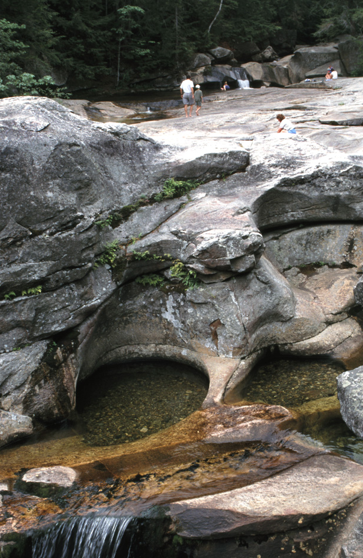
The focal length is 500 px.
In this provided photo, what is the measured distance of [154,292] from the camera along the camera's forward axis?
9327mm

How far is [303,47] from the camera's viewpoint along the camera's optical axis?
130 ft

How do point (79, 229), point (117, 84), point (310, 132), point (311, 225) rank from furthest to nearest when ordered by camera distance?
point (117, 84)
point (310, 132)
point (311, 225)
point (79, 229)

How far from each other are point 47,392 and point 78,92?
82.3ft

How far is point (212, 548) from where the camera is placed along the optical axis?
16.4ft

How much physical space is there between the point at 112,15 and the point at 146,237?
27.9 m

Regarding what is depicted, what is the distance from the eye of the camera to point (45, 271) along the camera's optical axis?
26.6 feet

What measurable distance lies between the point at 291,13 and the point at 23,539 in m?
47.1

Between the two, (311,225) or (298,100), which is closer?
(311,225)

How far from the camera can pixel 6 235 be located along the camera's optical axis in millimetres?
7838

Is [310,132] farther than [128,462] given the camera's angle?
Yes

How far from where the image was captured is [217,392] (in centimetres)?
768

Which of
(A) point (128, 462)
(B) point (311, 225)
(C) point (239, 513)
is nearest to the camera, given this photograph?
(C) point (239, 513)

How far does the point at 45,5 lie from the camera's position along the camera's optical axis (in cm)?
2646

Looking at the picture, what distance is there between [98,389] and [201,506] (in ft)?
13.8

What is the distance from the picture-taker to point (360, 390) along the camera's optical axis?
424 cm

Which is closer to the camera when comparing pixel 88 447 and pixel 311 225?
pixel 88 447

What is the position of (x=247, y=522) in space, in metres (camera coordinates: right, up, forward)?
(0.66, -2.45, 4.85)

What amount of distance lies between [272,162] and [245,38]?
3285 centimetres

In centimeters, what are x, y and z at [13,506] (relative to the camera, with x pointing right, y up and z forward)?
(-183, -249, 540)

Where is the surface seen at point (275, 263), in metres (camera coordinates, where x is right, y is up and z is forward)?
(1.97, 0.32, 10.33)

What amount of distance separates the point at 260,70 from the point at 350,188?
2693 centimetres

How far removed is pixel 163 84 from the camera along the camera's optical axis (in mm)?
32629
